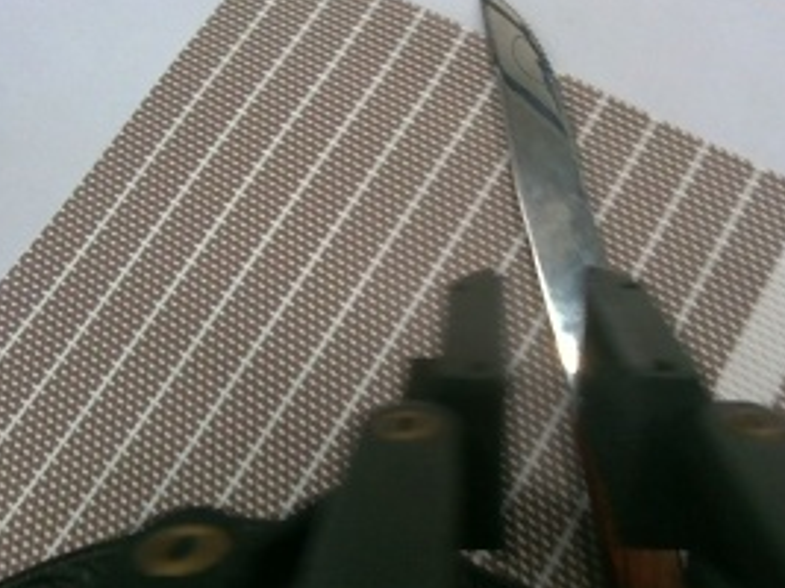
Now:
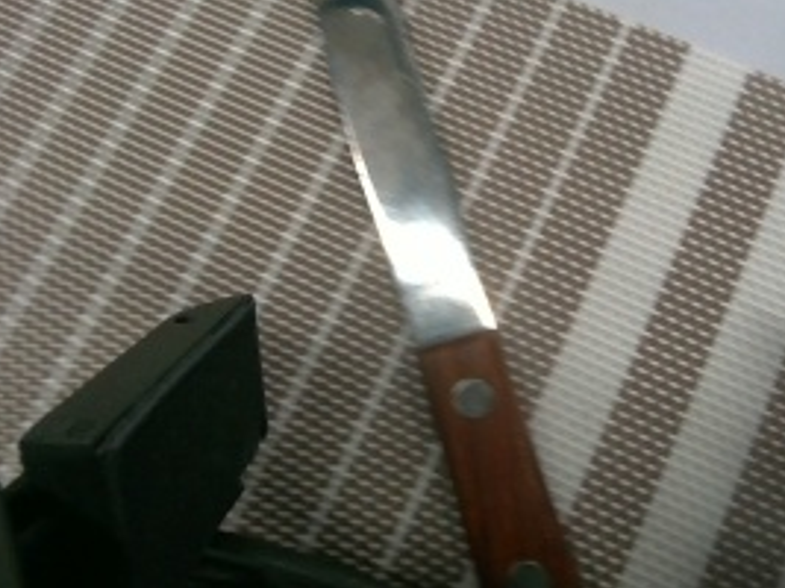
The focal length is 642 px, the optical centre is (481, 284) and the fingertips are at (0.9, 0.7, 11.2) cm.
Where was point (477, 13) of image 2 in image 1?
[636, 151]
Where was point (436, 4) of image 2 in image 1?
[603, 140]
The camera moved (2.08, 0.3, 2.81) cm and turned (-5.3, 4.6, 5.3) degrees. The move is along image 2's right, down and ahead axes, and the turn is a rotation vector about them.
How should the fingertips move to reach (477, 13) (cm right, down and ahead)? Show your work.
Match in image 1: (636, 151)
Lens distortion: small
With the camera's turn undone = (636, 151) rotated by (5.3, -4.6, -5.3) degrees = (570, 79)
Parallax in x = 570 − 477 = 93 px
Pixels from centre = 570 − 481 = 89 px
Depth = (focal length × move right − pixels from centre × move ahead) / parallax = (642 × 2.08 − 89 × 2.81) / 93 = (1335.36 − 250.09) / 93 = 1085.27 / 93 = 11.7 cm
Right of the camera = (x − centre x) × depth / focal length = (477 − 481) × 11.7 / 642 = -0.1 cm
Down from the camera = (y − centre y) × depth / focal length = (13 − 284) × 11.7 / 642 = -4.9 cm
Offset = (right, down, depth) − fingertips = (-0.1, -4.9, 11.7) − (0.9, 0.7, 11.2) = (-1.0, -5.6, 0.5) cm
Would the fingertips close on that exact spot? no
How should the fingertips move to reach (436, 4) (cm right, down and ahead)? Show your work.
Match in image 1: (603, 140)
Lens distortion: small
With the camera's turn undone = (603, 140) rotated by (5.3, -4.6, -5.3) degrees = (536, 70)
Parallax in x = 536 − 436 = 100 px
Pixels from centre = 536 − 481 = 55 px
Depth = (focal length × move right − pixels from centre × move ahead) / parallax = (642 × 2.08 − 55 × 2.81) / 100 = (1335.36 − 154.55) / 100 = 1180.81 / 100 = 11.8 cm
Right of the camera = (x − centre x) × depth / focal length = (436 − 481) × 11.8 / 642 = -0.8 cm
Down from the camera = (y − centre y) × depth / focal length = (4 − 284) × 11.8 / 642 = -5.1 cm
Offset = (right, down, depth) − fingertips = (-0.8, -5.1, 11.8) − (0.9, 0.7, 11.2) = (-1.7, -5.8, 0.6) cm
Would the fingertips close on that exact spot? no
